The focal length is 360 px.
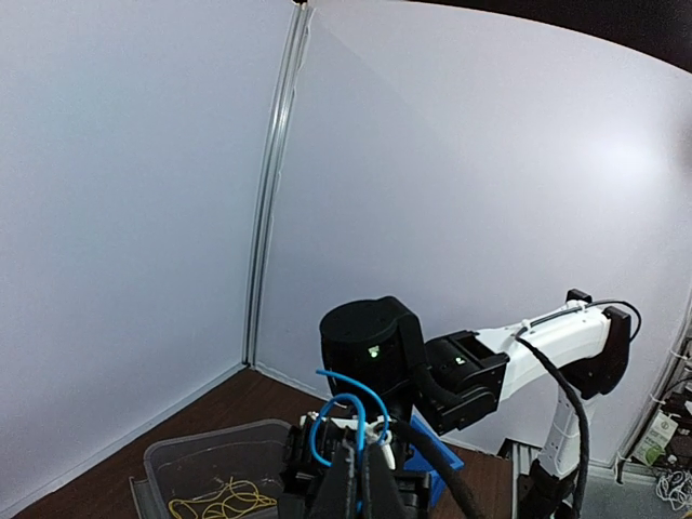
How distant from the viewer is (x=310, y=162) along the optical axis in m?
0.81

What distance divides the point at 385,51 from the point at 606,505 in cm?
111.0

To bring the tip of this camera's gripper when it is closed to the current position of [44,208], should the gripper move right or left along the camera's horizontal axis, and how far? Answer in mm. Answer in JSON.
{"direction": "left", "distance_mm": 417}

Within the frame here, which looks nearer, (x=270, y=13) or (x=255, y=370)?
(x=270, y=13)

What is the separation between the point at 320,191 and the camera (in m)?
0.82

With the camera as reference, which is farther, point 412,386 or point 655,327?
point 655,327

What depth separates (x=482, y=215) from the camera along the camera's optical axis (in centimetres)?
70.5

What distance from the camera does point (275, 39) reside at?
0.71 metres

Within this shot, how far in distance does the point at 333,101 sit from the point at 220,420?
0.74 metres

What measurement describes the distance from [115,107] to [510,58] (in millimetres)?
731

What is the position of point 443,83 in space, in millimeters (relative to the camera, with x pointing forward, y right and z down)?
(680, 186, -391)

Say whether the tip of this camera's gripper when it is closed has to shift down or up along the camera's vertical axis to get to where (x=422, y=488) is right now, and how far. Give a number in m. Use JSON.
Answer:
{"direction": "down", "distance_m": 0.083}

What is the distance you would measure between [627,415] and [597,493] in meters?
0.20

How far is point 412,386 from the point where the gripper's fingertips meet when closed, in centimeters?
19.9

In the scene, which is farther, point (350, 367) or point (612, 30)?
point (612, 30)

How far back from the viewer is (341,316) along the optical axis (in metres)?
0.27

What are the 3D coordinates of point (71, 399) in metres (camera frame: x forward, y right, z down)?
(0.446, -0.463, 0.210)

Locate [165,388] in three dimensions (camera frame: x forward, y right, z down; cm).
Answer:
(67.6, -40.2, 25.0)

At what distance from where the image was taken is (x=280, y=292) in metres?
0.90

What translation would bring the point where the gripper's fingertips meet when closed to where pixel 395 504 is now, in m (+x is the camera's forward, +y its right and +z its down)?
(-0.031, 0.007, -0.006)

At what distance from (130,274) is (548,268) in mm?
790

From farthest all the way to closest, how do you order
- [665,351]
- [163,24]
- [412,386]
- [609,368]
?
1. [665,351]
2. [163,24]
3. [609,368]
4. [412,386]

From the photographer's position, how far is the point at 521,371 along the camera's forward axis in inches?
12.14

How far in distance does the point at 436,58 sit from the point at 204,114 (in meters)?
0.49

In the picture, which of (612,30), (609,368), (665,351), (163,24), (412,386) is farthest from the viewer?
(612,30)

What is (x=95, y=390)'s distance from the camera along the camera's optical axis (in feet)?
1.62

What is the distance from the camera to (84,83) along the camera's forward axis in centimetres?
35.8
